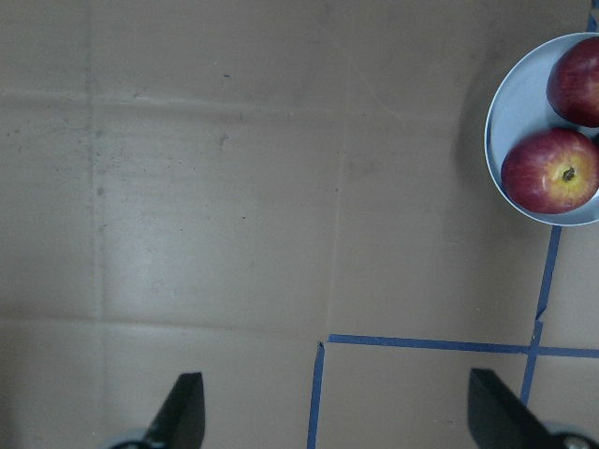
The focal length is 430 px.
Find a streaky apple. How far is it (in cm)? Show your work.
Position in the image: (549, 172)
Endpoints: (549, 129), (549, 213)
Size in pixels = 213 - 129 = 84 px
Physical size ≈ 7.6 cm
Depth = focal length · physical size / size in pixels = 430 · 7.6 / 84 = 38.9 cm
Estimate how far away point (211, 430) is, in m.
0.501
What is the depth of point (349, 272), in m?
0.465
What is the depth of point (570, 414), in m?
0.501
